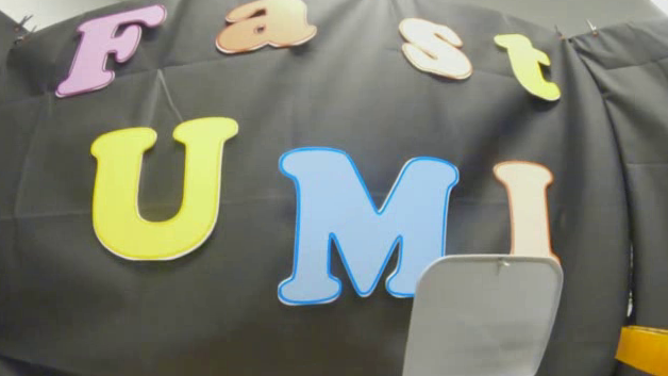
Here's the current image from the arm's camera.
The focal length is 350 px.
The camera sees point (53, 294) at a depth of 0.546 m.
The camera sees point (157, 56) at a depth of 0.743 m.
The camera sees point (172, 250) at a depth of 0.619 m.
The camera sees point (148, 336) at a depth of 0.563 m.
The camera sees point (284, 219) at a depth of 0.669 m.
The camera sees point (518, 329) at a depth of 0.355 m.
